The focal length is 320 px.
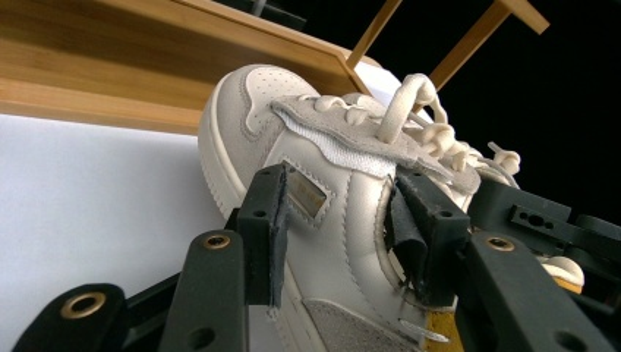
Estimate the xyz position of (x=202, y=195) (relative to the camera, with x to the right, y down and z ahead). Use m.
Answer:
(-0.073, 0.013, 0.215)

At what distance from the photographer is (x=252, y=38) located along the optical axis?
0.396 metres

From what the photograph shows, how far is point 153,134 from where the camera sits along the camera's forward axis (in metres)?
0.227

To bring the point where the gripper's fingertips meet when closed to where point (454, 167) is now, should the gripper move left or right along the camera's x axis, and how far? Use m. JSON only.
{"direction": "right", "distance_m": 0.052}

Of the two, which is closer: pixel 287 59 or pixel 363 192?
pixel 363 192

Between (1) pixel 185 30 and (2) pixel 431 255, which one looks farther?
(1) pixel 185 30

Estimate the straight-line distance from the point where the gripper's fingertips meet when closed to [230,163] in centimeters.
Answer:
4.2

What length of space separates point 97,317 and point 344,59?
0.518 m

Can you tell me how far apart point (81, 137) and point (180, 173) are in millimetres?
62

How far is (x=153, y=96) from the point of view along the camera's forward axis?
24.5 cm

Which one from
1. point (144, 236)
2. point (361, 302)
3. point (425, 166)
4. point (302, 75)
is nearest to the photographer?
point (361, 302)

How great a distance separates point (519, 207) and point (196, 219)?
0.580 feet

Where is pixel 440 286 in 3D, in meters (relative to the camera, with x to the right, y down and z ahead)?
(0.030, 0.026, 0.074)

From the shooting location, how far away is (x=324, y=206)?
9.4cm

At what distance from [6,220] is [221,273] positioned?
6.21 inches

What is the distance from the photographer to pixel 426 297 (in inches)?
2.95

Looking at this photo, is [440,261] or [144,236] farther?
[144,236]

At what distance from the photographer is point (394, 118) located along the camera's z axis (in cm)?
10.0

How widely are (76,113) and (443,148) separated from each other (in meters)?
0.213

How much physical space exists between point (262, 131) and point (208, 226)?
108 mm

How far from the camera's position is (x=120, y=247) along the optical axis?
0.168 metres

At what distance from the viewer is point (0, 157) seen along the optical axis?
16.6 cm

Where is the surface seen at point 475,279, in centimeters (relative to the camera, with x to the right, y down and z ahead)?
(3.3, 2.0, 6.3)

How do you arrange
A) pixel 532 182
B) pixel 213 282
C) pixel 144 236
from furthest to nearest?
pixel 532 182, pixel 144 236, pixel 213 282

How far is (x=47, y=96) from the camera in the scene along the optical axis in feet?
0.631

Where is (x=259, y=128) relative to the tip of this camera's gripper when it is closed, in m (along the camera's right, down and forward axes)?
(-0.029, -0.025, 0.006)

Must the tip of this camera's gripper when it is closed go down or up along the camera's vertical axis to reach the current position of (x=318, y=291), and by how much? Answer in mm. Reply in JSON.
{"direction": "down", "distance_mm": 25}
